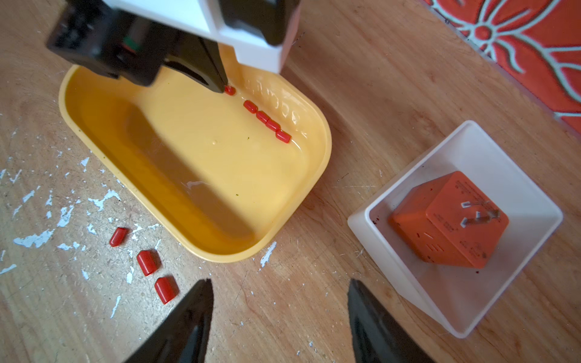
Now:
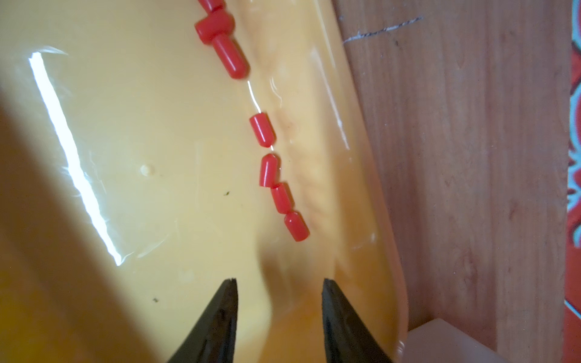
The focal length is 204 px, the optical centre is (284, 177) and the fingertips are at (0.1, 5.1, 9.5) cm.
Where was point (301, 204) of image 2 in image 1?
[284, 127]
